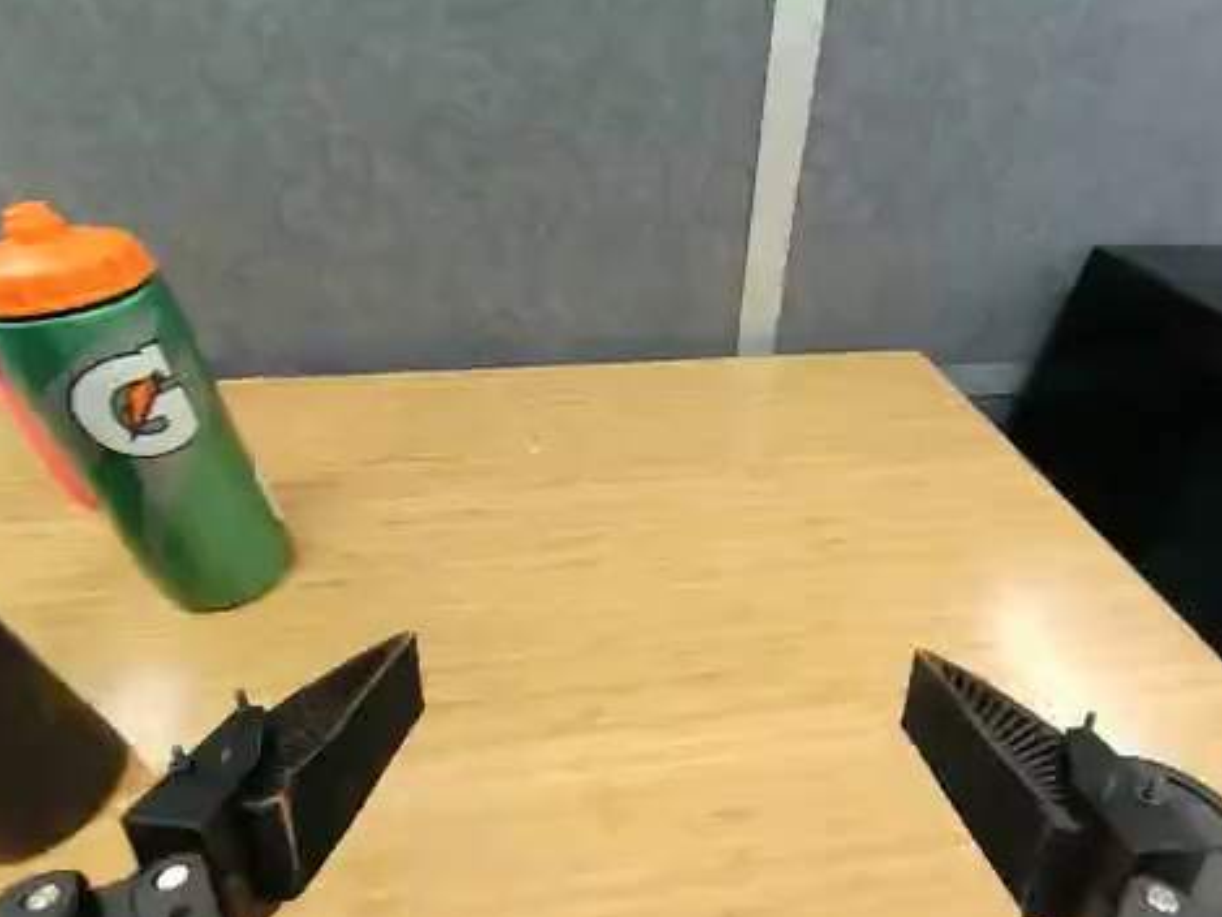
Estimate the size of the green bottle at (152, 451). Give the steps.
Physical size ≈ 21.9 cm
Endpoints: (15, 203), (235, 602)
Size in pixels = √((235 - 15)² + (602 - 203)²) = 456 px
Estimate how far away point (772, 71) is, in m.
0.513
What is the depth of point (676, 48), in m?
0.494
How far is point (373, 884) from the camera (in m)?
0.267
